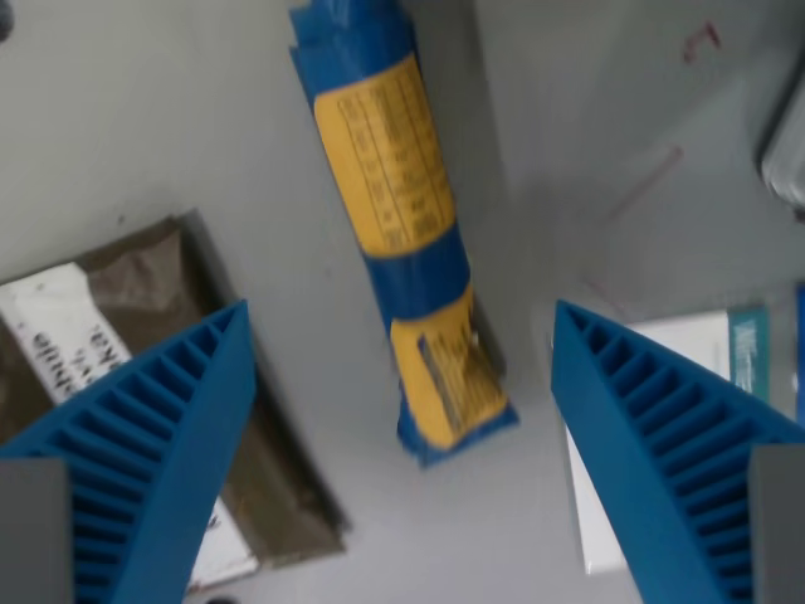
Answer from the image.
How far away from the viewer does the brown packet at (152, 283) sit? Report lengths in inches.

10.1

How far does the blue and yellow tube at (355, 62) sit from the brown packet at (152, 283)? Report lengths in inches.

4.1

